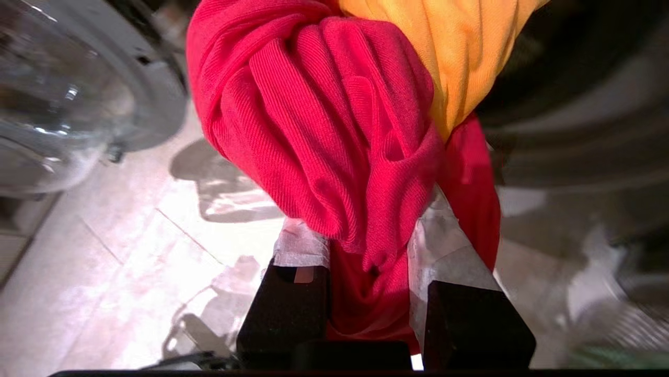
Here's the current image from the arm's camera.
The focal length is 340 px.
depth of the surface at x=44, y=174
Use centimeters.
It's about 47 centimeters away.
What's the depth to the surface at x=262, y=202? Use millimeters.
Maybe 914 millimeters.
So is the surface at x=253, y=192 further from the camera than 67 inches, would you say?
Nope.
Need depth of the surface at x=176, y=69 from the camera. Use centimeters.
47 centimeters or so.
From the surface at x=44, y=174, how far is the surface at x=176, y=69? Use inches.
Estimated: 9 inches.
